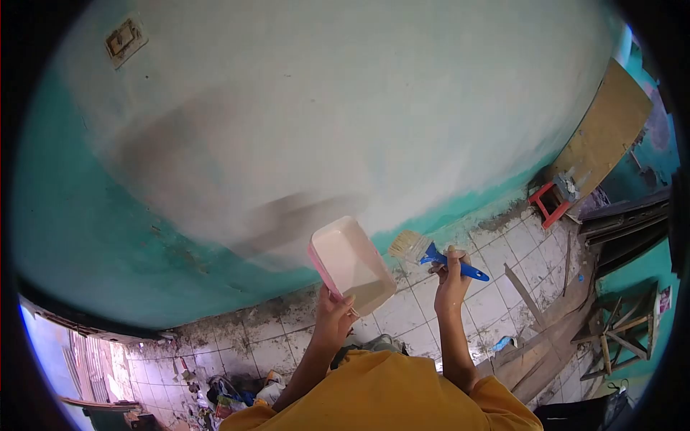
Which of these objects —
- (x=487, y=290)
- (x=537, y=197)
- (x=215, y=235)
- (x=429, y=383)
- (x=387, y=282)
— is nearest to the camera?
(x=429, y=383)

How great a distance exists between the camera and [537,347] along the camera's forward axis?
103.0cm

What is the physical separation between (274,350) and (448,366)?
4.158 feet

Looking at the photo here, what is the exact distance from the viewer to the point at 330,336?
0.349 m

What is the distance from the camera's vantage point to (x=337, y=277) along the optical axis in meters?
0.467

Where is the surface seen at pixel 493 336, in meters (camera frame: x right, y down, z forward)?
(1.016, 0.802, 1.152)

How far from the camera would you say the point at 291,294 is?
1.435m

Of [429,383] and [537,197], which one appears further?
[537,197]

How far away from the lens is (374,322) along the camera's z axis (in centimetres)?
130.5

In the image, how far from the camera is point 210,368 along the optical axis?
1.121m

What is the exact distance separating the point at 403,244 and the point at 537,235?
185.5cm

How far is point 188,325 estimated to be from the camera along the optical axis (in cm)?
127.1

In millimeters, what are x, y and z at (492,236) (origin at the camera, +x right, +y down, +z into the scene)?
(1132, 112, 1477)

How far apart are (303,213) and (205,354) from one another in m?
1.463

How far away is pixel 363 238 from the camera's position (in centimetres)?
44.4

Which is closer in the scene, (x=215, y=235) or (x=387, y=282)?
(x=387, y=282)

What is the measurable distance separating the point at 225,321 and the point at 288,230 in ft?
3.724

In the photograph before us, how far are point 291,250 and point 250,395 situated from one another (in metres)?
1.029

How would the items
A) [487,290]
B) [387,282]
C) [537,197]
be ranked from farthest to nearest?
[537,197] → [487,290] → [387,282]

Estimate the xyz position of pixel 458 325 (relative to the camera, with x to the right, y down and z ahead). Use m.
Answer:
(0.206, 0.193, 0.348)

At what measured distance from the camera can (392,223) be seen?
1.032 metres

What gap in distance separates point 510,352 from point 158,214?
1998mm

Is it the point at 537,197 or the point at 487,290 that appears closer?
the point at 487,290
